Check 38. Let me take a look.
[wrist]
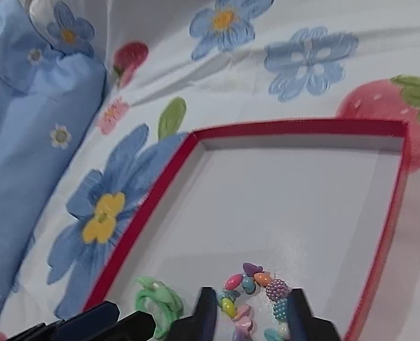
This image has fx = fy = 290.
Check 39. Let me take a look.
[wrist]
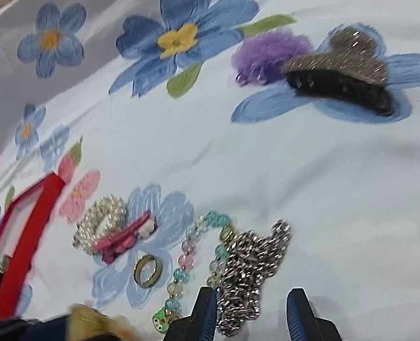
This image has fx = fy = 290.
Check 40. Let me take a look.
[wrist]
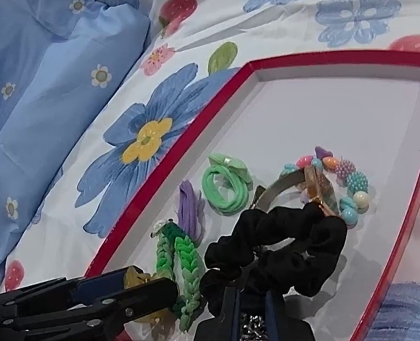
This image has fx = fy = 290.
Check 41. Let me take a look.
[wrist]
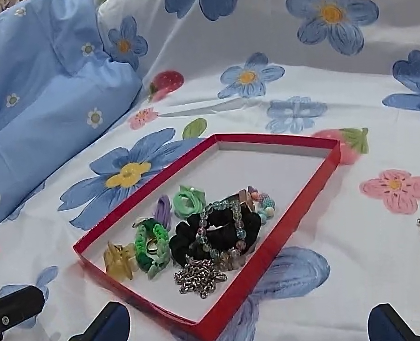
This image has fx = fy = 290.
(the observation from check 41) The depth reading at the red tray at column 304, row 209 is 27.2 centimeters.
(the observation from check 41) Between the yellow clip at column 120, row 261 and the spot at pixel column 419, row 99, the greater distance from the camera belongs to the spot at pixel column 419, row 99.
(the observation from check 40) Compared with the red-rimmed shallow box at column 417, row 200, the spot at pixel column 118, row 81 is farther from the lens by 46.5 centimeters.
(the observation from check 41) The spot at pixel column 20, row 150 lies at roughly 56.6 centimeters from the camera.
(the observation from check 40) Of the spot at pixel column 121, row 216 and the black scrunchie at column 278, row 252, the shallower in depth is the black scrunchie at column 278, row 252.
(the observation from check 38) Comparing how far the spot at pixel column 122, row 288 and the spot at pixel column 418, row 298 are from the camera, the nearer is the spot at pixel column 418, row 298.
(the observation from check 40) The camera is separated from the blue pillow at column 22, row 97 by 56.7 centimeters.
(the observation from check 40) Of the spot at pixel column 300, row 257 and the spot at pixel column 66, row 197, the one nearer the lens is the spot at pixel column 300, row 257.
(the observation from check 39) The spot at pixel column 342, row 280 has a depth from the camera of 11.0 centimeters.
